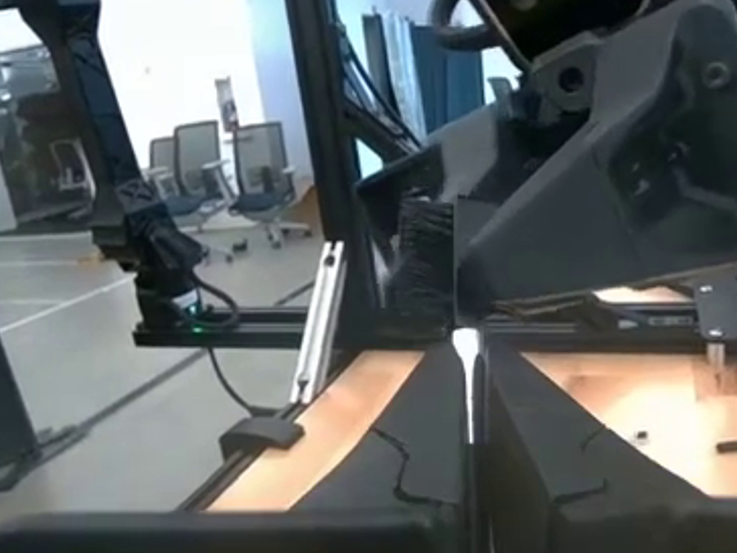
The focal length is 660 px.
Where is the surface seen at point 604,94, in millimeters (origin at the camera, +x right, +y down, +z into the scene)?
(56, -43, 151)

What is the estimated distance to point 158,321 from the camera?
0.723 m

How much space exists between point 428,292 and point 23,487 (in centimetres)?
238.9

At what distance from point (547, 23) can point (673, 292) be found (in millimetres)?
493

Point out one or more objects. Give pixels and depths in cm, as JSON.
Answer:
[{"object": "slim makeup brush", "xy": [466, 391], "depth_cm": 8.8}]

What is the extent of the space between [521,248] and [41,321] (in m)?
4.282

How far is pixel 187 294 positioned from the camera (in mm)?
727

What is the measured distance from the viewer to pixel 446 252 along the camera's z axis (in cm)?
13.2

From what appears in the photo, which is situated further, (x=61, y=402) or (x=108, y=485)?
(x=61, y=402)

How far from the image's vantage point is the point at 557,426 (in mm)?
75

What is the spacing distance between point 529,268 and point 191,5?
15.632 ft

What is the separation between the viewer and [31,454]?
88.81 inches

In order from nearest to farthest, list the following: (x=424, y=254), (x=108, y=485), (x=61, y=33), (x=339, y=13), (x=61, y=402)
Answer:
(x=424, y=254) < (x=339, y=13) < (x=61, y=33) < (x=108, y=485) < (x=61, y=402)

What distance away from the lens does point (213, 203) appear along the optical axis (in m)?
4.511

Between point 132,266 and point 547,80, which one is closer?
point 547,80

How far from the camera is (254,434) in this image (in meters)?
0.483

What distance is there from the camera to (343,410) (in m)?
0.513

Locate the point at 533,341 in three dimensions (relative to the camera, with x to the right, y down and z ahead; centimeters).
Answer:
(14.2, 5.5, 55.7)
